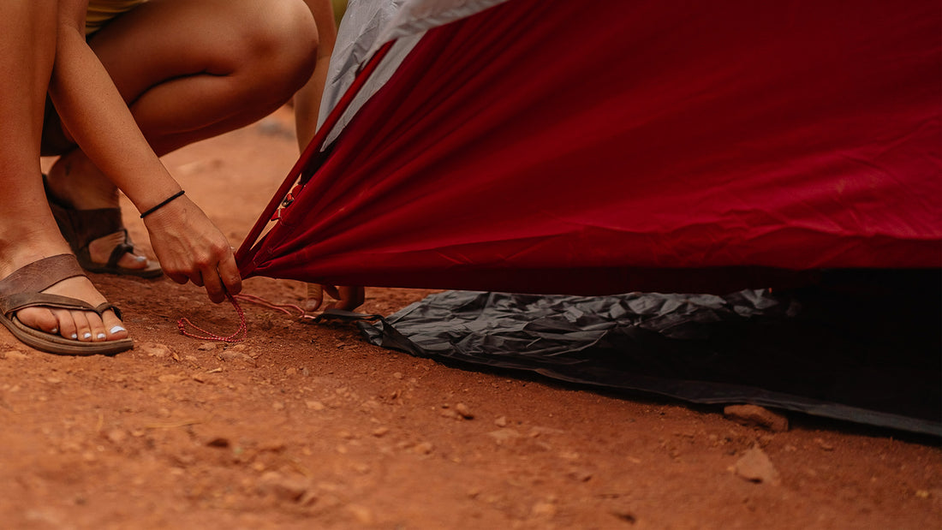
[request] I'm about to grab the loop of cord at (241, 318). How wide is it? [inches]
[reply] Around 1.7 in.
